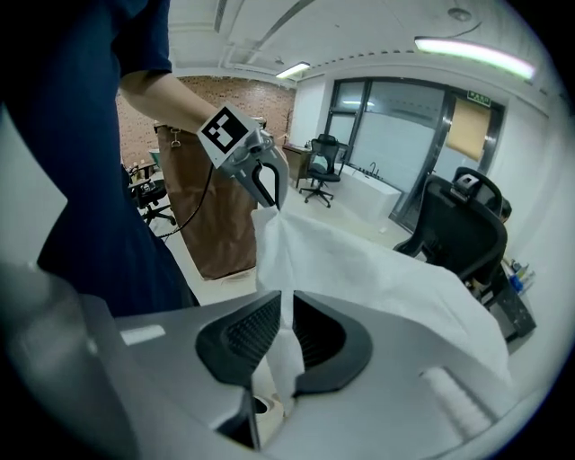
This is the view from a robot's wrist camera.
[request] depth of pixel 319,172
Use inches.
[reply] It's 81.4in away.
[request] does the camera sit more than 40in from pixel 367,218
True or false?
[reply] True
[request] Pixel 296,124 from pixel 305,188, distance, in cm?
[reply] Just about 267.7cm.
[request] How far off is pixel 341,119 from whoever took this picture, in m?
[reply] Depth: 2.690m.
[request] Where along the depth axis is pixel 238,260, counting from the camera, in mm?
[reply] Approximately 810mm.
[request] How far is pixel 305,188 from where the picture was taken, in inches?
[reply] Looks like 96.9in.
